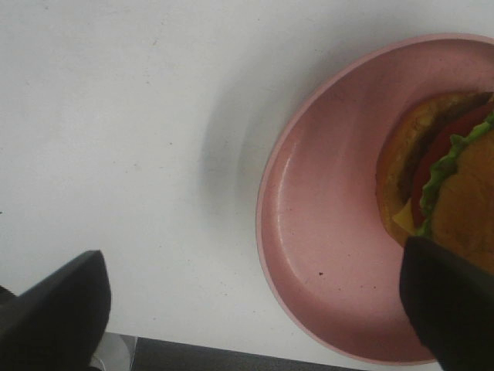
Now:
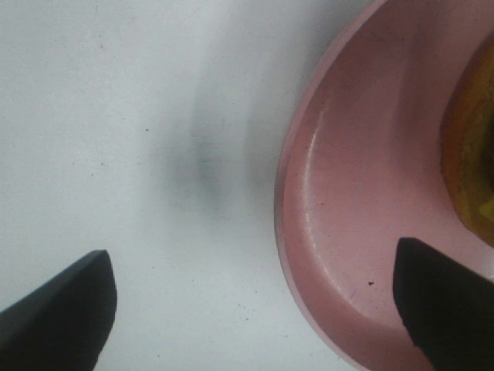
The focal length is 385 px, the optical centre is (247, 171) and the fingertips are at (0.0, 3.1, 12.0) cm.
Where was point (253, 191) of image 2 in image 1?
[241, 195]
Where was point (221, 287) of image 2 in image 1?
[209, 268]
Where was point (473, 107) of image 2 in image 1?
[395, 150]
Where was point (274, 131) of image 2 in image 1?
[261, 153]
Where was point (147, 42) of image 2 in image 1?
[180, 83]
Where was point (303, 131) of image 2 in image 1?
[281, 155]
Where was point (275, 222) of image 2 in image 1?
[256, 219]
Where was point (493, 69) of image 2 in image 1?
[409, 127]
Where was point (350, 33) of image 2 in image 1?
[317, 94]
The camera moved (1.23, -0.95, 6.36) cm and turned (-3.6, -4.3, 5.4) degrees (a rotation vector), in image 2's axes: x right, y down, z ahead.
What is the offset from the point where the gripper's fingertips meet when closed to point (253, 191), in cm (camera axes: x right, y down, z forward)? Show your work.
Same point in image 1: (241, 195)
Lens distortion: small
Corrected for the turn = (241, 195) rotated by (3.6, 4.3, -5.4) degrees = (271, 170)
Parallax in y = 170 - 191 = -21 px
Pixels from centre = 170 - 171 = -1 px
Depth = (focal length * move down - pixels from centre * move ahead) / parallax = (385 * (-0.95) - (-1) * 6.36) / (-21) = (-365.75 - (-6.36)) / (-21) = -359.39 / (-21) = 17.1 cm
Right of the camera = (x - centre x) * depth / focal length = (253 - 247) * 17.1 / 385 = 0.3 cm
Down from the camera = (y - centre y) * depth / focal length = (191 - 171) * 17.1 / 385 = 0.9 cm
Offset = (right, down, depth) - fingertips = (0.3, 0.9, 17.1) - (0.0, 3.1, 12.0) = (0.3, -2.2, 5.1) cm
If I closed now, would that point be between the fingertips? no
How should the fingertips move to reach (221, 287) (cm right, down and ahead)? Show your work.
Same point in image 1: (209, 268)
Lens distortion: small
Corrected for the turn = (209, 268) rotated by (3.6, 4.3, -5.4) degrees = (246, 244)
Parallax in y = 244 - 287 = -43 px
Pixels from centre = 244 - 171 = 73 px
Depth = (focal length * move down - pixels from centre * move ahead) / parallax = (385 * (-0.95) - 73 * 6.36) / (-43) = (-365.75 - 464.28) / (-43) = -830.03 / (-43) = 19.3 cm
Right of the camera = (x - centre x) * depth / focal length = (221 - 247) * 19.3 / 385 = -1.3 cm
Down from the camera = (y - centre y) * depth / focal length = (287 - 171) * 19.3 / 385 = 5.8 cm
Offset = (right, down, depth) - fingertips = (-1.3, 5.8, 19.3) - (0.0, 3.1, 12.0) = (-1.3, 2.7, 7.3) cm
If I closed now, would that point be between the fingertips? no
